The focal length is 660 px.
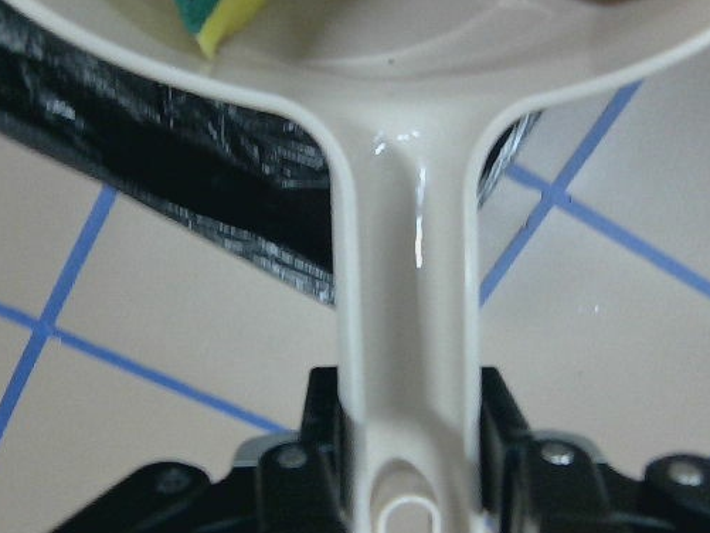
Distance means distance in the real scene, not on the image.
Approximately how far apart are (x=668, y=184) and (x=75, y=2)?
0.368m

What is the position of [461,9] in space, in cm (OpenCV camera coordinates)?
(2.8, -6.8, 17.3)

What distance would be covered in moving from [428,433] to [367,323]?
2.7 cm

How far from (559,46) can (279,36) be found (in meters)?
0.071

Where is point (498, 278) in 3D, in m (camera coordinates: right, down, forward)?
(0.091, 0.008, 0.418)

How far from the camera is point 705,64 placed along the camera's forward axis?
390 millimetres

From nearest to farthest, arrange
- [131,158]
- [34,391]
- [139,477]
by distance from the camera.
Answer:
[139,477] < [131,158] < [34,391]

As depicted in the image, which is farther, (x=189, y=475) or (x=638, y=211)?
(x=638, y=211)

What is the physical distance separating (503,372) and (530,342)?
0.027 metres

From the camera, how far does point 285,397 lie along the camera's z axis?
433 mm

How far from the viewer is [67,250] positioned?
396 mm

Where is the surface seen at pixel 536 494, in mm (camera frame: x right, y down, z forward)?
(27, 34, 97)

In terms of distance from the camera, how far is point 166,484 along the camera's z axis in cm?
10.1

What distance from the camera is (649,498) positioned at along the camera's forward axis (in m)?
0.104

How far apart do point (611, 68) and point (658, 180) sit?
0.294 m

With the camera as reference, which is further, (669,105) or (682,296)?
(682,296)

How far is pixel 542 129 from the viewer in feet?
1.291

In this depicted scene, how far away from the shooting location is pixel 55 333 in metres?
0.411

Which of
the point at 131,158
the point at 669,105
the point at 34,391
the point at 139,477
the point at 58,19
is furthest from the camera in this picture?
the point at 34,391

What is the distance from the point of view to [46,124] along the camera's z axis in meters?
0.332

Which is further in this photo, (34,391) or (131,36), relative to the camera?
(34,391)

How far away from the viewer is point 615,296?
16.81 inches

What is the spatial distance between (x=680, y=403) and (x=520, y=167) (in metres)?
0.205
